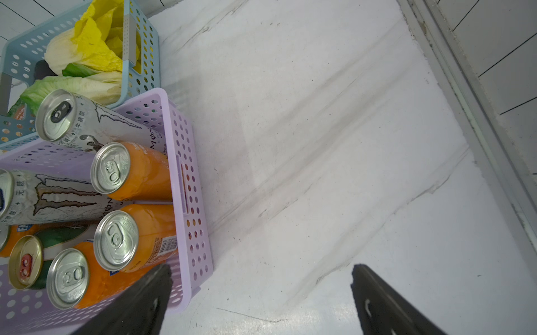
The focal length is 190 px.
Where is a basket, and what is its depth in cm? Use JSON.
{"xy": [150, 109], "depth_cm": 27.8}
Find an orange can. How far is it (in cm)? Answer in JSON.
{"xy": [129, 168], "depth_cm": 19.9}
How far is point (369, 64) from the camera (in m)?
0.277
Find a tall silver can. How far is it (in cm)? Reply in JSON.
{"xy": [40, 198], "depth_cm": 20.6}
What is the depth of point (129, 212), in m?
0.193
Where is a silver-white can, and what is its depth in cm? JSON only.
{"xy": [75, 122], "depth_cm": 19.1}
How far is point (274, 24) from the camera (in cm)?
32.5
